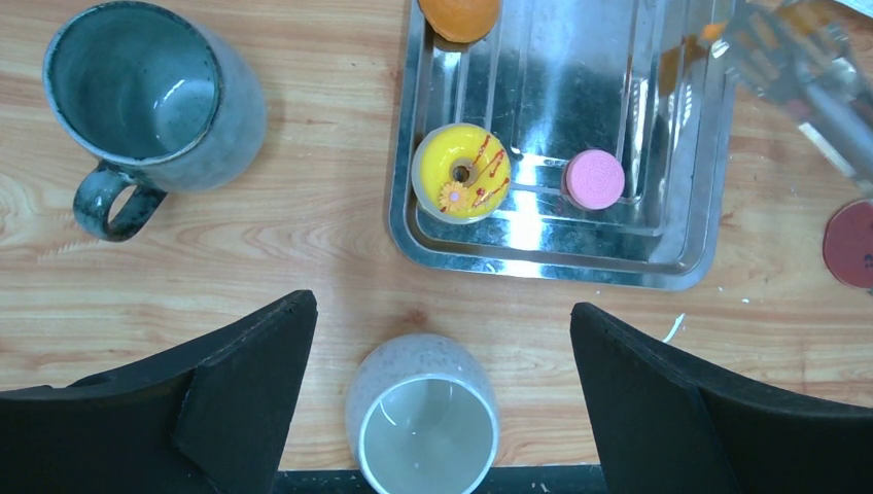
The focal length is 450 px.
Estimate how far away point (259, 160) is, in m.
0.308
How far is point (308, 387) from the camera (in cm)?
31.9
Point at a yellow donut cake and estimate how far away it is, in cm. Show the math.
Pixel: (462, 160)
Edge pixels: (411, 173), (510, 173)
Apparent span = 510 − 411 = 99 px
Actual span ≈ 6.7 cm
Depth = focal length × actual span / apparent span = 450 × 6.7 / 99 = 30.5 cm
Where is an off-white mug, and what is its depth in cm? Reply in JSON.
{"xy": [422, 426], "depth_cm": 32.0}
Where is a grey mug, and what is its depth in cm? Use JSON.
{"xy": [152, 90], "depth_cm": 28.3}
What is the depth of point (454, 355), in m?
0.269
